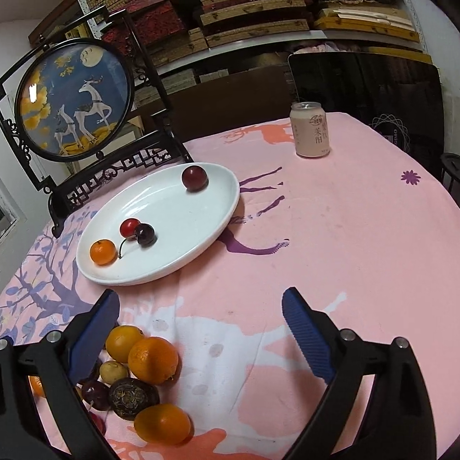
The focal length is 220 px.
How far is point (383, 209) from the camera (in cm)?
19.0
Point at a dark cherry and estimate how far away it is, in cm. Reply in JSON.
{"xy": [145, 234], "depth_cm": 27.8}
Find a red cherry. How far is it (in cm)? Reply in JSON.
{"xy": [129, 227], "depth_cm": 29.6}
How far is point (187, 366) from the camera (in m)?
0.157
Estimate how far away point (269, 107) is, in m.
0.948
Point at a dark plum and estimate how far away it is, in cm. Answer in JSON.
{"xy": [194, 178], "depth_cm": 33.6}
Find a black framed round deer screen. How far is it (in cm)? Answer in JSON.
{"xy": [74, 102], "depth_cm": 37.3}
